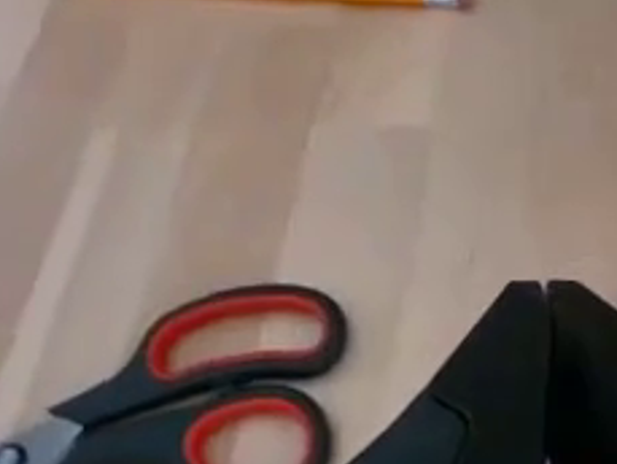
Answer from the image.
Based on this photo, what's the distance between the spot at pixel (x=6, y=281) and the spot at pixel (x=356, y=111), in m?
About 0.146 m
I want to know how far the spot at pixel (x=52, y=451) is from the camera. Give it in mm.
About 304 mm
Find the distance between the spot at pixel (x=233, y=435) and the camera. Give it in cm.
About 29.2 cm
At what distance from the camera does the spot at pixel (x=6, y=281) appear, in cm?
About 34.9 cm
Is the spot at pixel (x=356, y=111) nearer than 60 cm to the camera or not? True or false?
True
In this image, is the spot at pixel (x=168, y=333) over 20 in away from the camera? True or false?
False
